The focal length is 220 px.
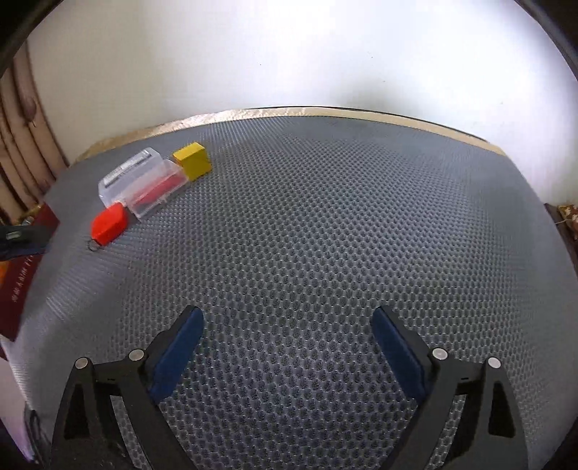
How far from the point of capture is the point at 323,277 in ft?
0.501

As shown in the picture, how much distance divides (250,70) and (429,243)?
17.01 inches

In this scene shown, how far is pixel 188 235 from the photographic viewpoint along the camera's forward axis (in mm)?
190

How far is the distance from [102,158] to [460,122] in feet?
2.757

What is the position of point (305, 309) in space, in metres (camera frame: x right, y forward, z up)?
(0.012, 0.139, -0.042)

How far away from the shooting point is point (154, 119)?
0.446 meters

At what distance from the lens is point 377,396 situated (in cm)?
9.8

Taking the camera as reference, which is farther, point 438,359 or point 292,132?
point 292,132

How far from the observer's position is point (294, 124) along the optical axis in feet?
1.001

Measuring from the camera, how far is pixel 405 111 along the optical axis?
0.345 m

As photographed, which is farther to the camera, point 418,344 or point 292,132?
point 292,132

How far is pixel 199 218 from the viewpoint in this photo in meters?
0.203

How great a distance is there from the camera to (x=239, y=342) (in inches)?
5.08

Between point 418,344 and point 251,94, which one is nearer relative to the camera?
point 418,344

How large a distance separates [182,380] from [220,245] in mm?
110

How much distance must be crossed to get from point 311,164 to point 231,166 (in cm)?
9.5

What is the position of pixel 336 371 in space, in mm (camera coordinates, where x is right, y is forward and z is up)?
(29, 112, -74)
